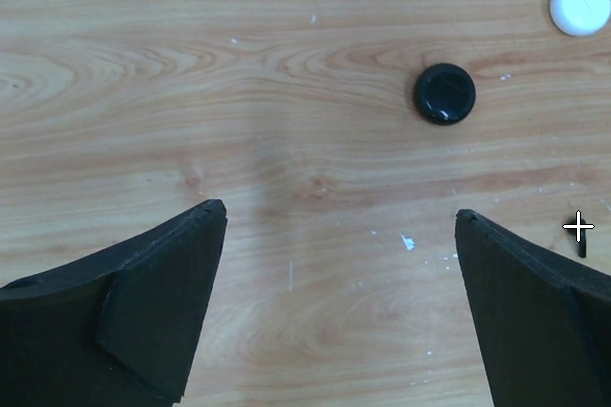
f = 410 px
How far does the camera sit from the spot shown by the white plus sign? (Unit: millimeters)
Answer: 326 mm
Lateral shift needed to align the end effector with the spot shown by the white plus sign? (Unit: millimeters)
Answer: 192 mm right
